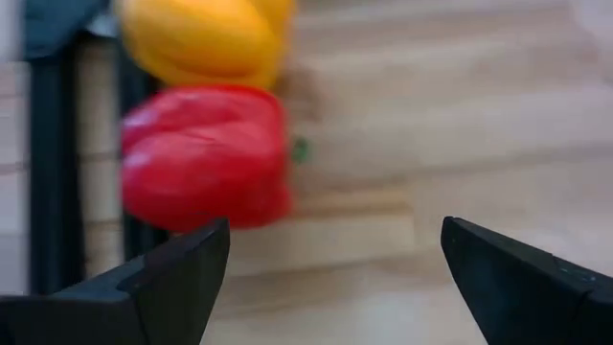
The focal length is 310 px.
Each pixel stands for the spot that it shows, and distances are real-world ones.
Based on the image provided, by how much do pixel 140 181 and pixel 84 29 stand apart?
134 mm

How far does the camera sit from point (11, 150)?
0.21 m

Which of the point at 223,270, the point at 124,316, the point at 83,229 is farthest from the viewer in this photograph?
the point at 83,229

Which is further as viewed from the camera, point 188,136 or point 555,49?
point 555,49

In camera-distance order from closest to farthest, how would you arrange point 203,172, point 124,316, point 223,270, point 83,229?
point 124,316
point 223,270
point 203,172
point 83,229

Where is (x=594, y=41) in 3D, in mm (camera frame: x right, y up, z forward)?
(188, 88, 203)

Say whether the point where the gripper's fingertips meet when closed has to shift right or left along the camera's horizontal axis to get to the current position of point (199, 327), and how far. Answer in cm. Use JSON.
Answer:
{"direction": "left", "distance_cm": 4.0}

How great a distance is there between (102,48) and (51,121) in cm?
6.1

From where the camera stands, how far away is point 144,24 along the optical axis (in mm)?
135

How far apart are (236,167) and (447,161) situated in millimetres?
136

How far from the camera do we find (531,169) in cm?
19.5

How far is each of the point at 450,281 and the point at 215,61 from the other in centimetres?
18.2

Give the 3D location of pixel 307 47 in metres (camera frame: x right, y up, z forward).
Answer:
(-0.001, 0.087, 0.210)

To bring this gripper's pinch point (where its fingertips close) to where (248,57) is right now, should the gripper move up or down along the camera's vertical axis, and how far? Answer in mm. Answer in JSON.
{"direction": "up", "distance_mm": 77}

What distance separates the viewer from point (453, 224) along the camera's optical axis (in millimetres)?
99

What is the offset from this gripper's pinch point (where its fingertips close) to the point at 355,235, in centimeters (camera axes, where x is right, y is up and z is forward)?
(1.9, -1.8, 8.5)

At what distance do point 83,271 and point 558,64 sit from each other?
0.33 metres

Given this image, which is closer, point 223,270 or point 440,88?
point 223,270

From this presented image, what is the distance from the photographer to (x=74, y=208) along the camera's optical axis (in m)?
0.19

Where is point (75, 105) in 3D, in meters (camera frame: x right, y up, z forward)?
(-0.156, 0.046, 0.204)

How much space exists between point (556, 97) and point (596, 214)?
0.08 metres

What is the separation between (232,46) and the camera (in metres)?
0.14

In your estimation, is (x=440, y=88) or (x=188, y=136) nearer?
(x=188, y=136)

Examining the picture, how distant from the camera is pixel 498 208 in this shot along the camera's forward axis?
0.19m

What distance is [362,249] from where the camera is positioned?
0.634 feet

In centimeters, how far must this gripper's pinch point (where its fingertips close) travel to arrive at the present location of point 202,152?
6.8

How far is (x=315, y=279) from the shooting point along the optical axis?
0.19m
